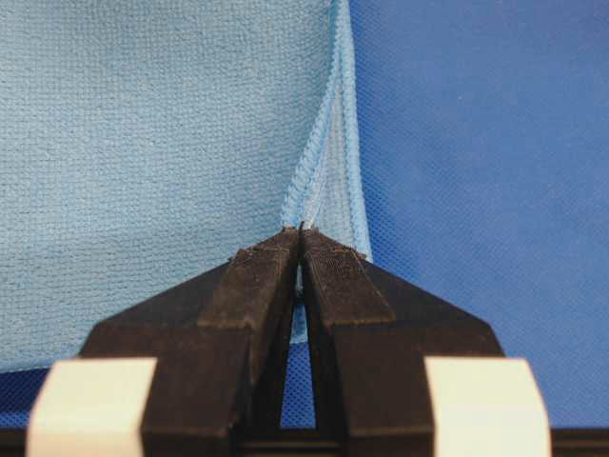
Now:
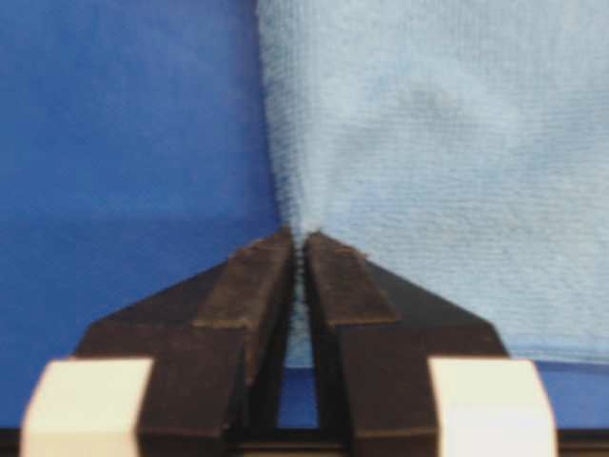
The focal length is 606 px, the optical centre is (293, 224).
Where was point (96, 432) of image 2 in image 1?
on the gripper
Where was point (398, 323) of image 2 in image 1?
on the gripper
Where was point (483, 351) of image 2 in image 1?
on the gripper
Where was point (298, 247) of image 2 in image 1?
moved
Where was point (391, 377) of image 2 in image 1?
on the gripper
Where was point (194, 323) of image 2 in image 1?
on the gripper
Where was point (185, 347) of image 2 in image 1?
on the gripper
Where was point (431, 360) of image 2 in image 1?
on the gripper
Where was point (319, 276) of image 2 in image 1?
on the gripper
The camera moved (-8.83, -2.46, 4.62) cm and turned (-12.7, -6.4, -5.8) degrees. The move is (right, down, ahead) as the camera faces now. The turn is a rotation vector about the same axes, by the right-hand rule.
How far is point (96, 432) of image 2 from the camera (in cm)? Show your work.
Match in image 1: it moves with the camera, so can't triangulate
Depth by eye: about 6.6 cm
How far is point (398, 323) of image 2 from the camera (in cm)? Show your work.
Match in image 1: it moves with the camera, so can't triangulate
Depth by eye: about 8.7 cm
